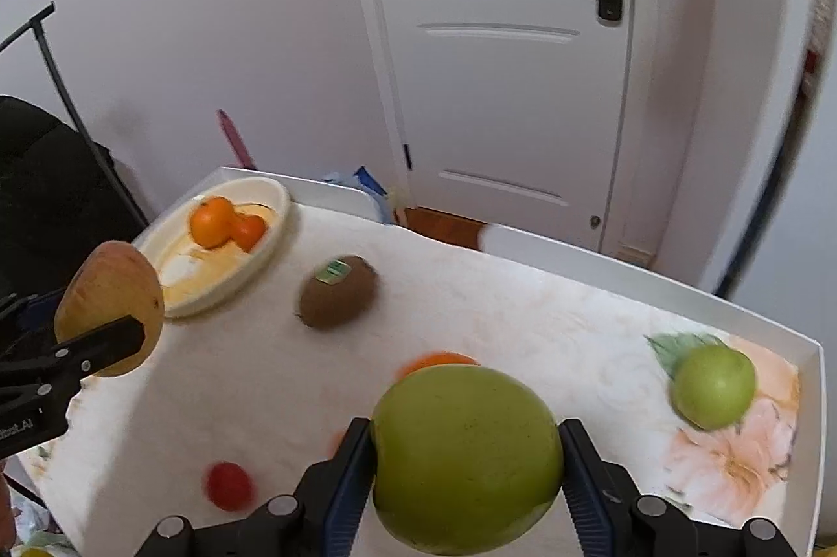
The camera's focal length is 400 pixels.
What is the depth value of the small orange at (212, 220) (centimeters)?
32.6 cm
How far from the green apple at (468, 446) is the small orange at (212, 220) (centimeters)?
36.9 cm
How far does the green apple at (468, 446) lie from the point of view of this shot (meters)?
0.089 m
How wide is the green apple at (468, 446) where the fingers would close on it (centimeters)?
4.8 cm
